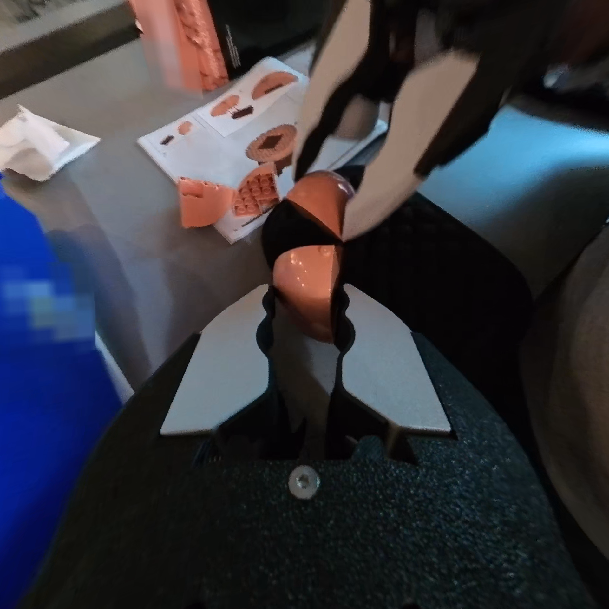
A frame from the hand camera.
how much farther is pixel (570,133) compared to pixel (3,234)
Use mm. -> 72 millimetres
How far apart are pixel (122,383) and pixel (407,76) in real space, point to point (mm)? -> 229 millimetres
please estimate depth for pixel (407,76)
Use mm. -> 112 millimetres
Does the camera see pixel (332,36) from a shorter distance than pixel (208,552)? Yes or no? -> no
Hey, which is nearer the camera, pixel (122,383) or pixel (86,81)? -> pixel (122,383)
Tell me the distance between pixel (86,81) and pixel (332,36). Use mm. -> 371 millimetres
